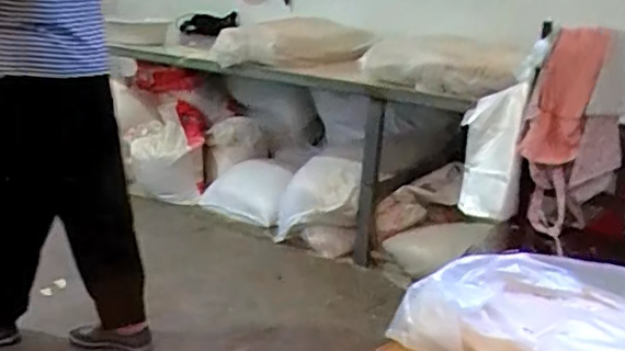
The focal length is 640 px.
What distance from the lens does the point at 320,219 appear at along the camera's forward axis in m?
2.385

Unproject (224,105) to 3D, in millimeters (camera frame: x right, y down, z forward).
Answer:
(-394, -311, 2873)

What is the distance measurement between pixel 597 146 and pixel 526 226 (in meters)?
0.277

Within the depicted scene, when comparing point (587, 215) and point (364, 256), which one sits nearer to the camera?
point (587, 215)

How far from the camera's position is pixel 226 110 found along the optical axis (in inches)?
112.73

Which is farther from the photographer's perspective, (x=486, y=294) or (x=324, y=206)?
(x=324, y=206)

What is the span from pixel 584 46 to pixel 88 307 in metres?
1.769

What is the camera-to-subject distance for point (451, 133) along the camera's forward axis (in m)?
2.267

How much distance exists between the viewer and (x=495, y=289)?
42.23 inches

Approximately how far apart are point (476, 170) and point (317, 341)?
26.03 inches

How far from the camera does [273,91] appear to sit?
2637mm

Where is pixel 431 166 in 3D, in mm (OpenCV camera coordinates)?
(431, -34, 2331)

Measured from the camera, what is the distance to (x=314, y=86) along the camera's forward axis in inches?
99.43

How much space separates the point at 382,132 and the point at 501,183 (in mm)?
621

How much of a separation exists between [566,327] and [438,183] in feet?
4.676

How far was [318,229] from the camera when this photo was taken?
2386 millimetres

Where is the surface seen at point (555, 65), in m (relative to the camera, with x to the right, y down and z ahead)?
(0.624, -0.283, 1.652)

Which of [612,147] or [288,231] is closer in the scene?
[612,147]

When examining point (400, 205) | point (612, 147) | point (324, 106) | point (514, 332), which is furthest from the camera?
point (324, 106)

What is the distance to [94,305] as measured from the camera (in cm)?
224.4

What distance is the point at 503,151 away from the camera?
172.8cm

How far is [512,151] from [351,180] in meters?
0.724

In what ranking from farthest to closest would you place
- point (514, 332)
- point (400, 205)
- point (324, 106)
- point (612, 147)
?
1. point (324, 106)
2. point (400, 205)
3. point (612, 147)
4. point (514, 332)
